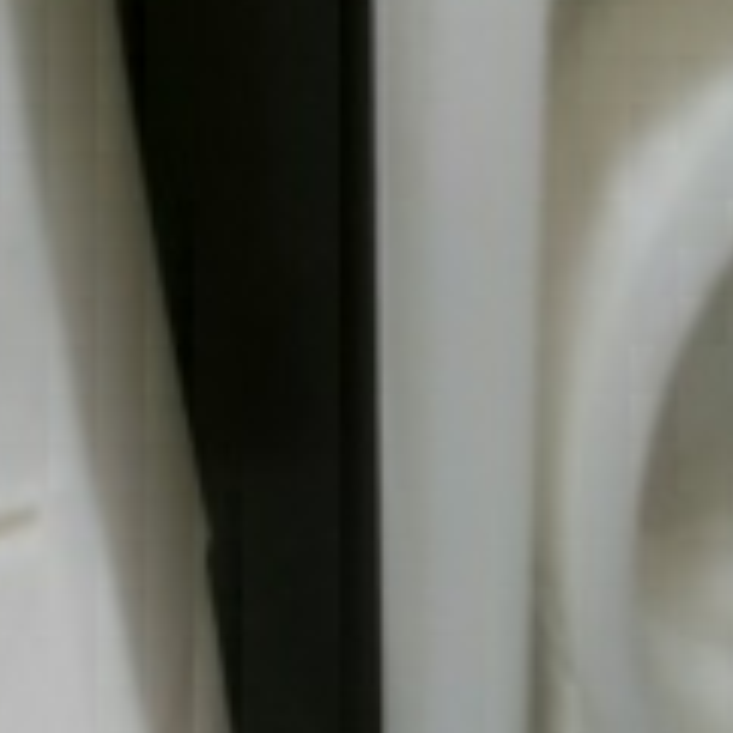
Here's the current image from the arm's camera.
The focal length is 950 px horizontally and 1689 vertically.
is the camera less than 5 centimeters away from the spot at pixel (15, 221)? no
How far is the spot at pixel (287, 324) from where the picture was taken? ~10.3 centimeters
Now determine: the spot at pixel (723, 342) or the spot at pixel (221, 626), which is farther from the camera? the spot at pixel (221, 626)
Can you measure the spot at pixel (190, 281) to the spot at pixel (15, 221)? ~3.0 centimeters
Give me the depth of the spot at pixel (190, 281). ~10.3 centimeters
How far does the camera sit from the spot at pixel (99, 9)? ~9.1 centimeters
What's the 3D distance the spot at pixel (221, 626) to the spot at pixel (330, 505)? ~1.5 centimeters
